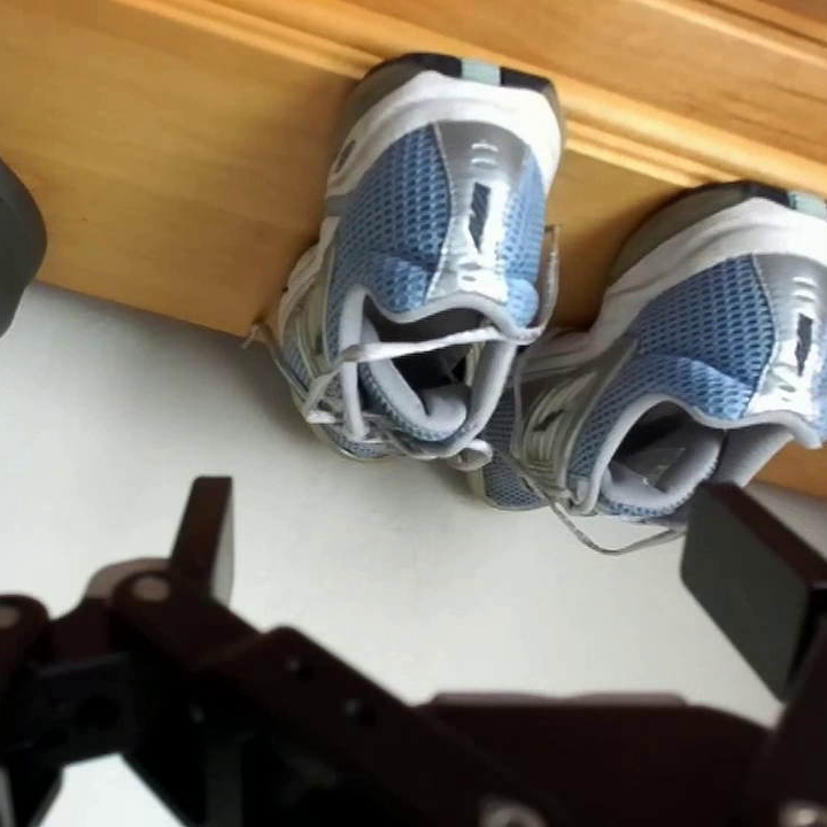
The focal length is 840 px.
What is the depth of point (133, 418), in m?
0.495
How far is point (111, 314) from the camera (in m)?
0.512
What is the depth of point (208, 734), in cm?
9.6
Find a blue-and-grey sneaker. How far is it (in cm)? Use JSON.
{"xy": [665, 397], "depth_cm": 32.8}
